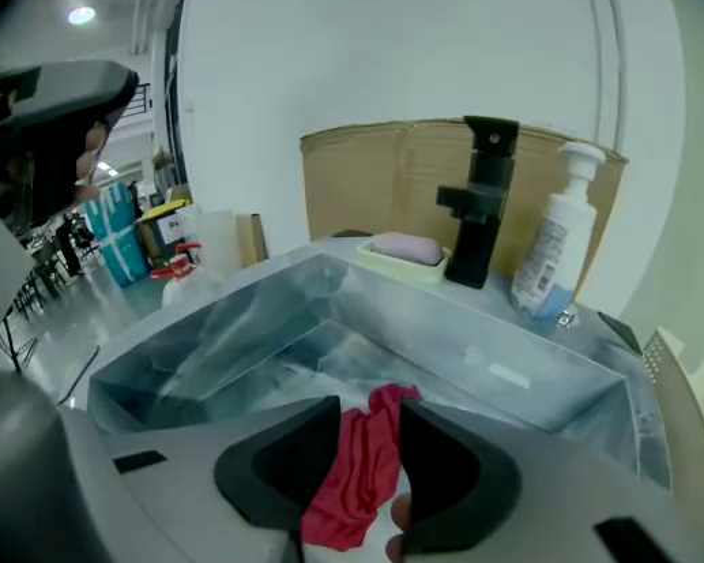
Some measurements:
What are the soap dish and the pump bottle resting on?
They are resting on the grey rim of a basin.
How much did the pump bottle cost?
The photo doesn't show what the bottle cost, so I can't tell.
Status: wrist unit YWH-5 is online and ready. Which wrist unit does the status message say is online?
Wrist unit YWH-5.
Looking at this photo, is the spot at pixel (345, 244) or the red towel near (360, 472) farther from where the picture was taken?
spot at pixel (345, 244)
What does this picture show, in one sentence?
A gripper holds a crumpled red cloth over a grey basin with a black faucet, a bar of soap in a dish and a white pump bottle along its edge.
